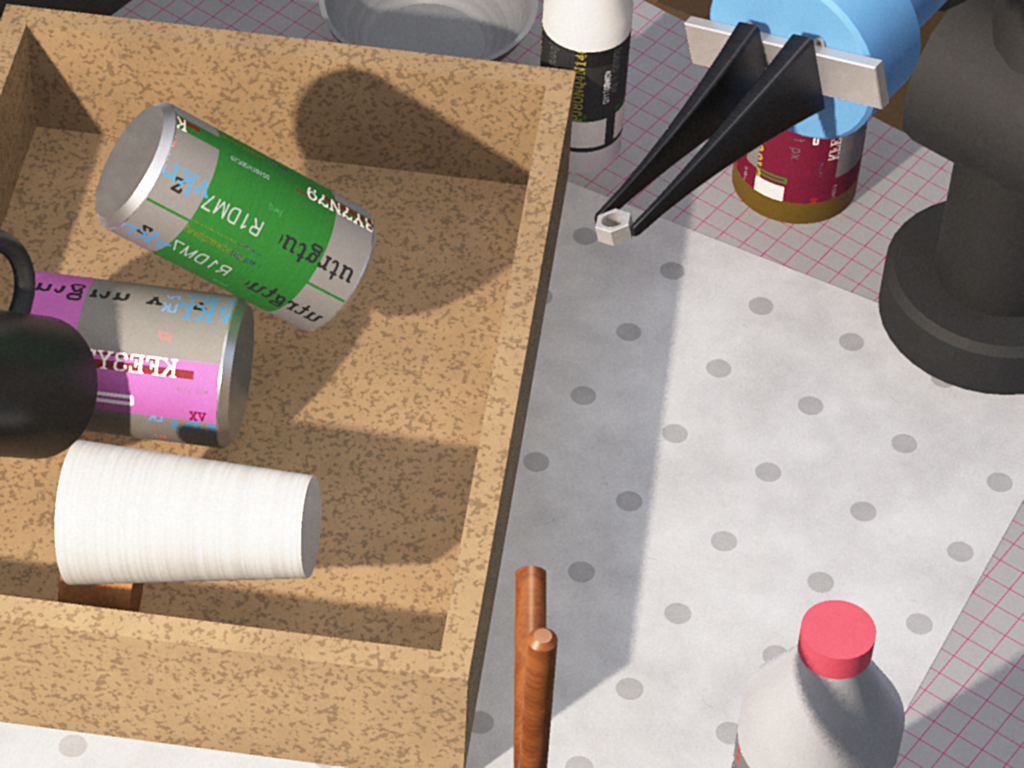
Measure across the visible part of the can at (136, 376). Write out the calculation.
Physical size ≈ 7.3 cm
Edges: (129, 436), (147, 285)
Apparent size = √((147 - 129)² + (436 - 285)²) = 152 px
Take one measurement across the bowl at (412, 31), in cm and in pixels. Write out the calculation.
Physical size ≈ 10.8 cm
Edges: (330, 31), (528, 31)
Apparent size = 528 - 330 = 198 px
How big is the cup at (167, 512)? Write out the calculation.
Physical size ≈ 11.7 cm
Edges: (56, 512), (320, 512)
Apparent size = 320 - 56 = 264 px
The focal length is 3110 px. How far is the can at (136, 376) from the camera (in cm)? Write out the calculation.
Distance = focal length × physical size / apparent size = 3110 × 7.3 / 152 = 149.4 cm
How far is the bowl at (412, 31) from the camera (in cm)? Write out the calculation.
Distance = focal length × physical size / apparent size = 3110 × 10.8 / 198 = 169.6 cm
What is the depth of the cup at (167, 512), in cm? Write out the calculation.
Distance = focal length × physical size / apparent size = 3110 × 11.7 / 264 = 137.8 cm
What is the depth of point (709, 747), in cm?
140.9
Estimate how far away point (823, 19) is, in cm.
121.1
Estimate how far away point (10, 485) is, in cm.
149.5
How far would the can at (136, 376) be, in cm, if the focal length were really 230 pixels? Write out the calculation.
Distance = focal length × physical size / apparent size = 230 × 7.3 / 152 = 11.0 cm
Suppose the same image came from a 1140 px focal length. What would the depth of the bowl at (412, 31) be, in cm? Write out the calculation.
Distance = focal length × physical size / apparent size = 1140 × 10.8 / 198 = 62.2 cm
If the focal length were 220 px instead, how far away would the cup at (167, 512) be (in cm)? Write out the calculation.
Distance = focal length × physical size / apparent size = 220 × 11.7 / 264 = 9.8 cm
